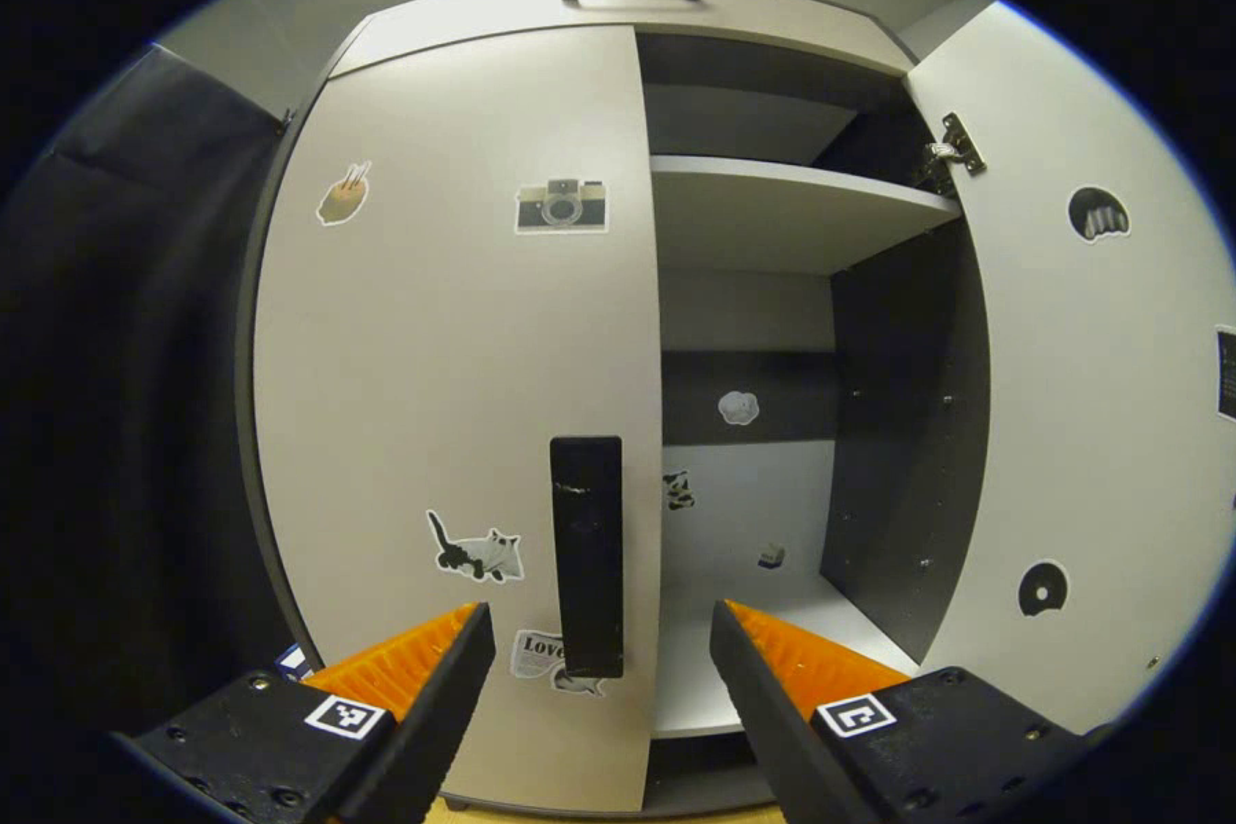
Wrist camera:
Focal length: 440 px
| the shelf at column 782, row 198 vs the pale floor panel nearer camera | shelf |
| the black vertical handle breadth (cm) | 2.9 |
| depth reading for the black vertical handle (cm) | 18.2 |
